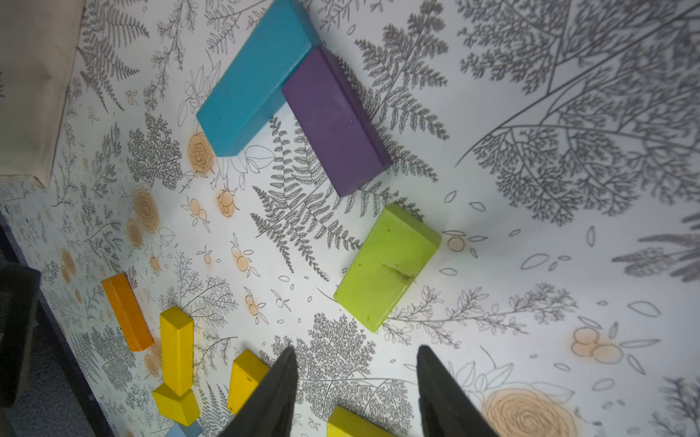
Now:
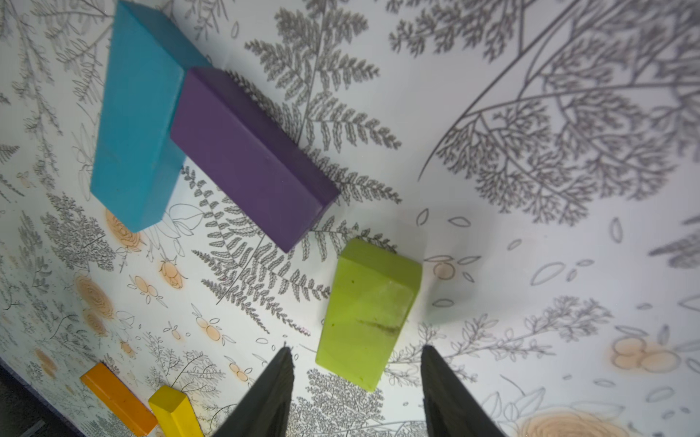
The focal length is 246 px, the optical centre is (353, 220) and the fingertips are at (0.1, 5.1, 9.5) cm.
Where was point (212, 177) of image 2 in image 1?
[302, 126]
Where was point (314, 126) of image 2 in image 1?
[387, 110]
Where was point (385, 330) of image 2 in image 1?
[402, 277]
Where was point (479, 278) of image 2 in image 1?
[482, 255]
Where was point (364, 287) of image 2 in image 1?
[395, 237]
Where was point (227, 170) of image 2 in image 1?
[317, 124]
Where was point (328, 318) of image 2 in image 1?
[353, 264]
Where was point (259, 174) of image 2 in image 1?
[341, 131]
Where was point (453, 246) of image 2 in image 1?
[468, 225]
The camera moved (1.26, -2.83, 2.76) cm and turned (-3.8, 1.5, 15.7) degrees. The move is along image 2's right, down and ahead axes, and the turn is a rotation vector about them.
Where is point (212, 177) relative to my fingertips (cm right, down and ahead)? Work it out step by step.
Same point in image 1: (302, 126)
Lens distortion: small
Without the rotation = (302, 126) rotated by (3.8, -1.5, -15.7) degrees = (267, 125)
Parallax in x = 267 - 212 = 55 px
Pixels from centre = 267 - 353 = -86 px
Depth = (focal length * move right - pixels from centre * move ahead) / parallax = (246 * 1.26 - (-86) * 2.76) / 55 = (309.96 - (-237.36)) / 55 = 547.32 / 55 = 10.0 cm
Right of the camera = (x - centre x) * depth / focal length = (212 - 353) * 10.0 / 246 = -5.7 cm
Down from the camera = (y - centre y) * depth / focal length = (177 - 220) * 10.0 / 246 = -1.7 cm
Offset = (right, down, depth) - fingertips = (-5.7, -1.7, 10.0) - (0.1, 5.1, 9.5) = (-5.8, -6.8, 0.5) cm
Between the fingers? no
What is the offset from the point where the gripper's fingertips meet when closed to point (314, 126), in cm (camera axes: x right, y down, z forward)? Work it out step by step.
Same point in image 1: (387, 110)
Lens distortion: small, but non-square pixels can throw off triangulation
Depth by eye ~ 8.8 cm
Right of the camera ~ -1.4 cm
Down from the camera ~ -3.1 cm
Offset = (right, down, depth) - fingertips = (-1.4, -3.1, 8.8) - (0.1, 5.1, 9.5) = (-1.5, -8.2, -0.7) cm
Between the fingers? no
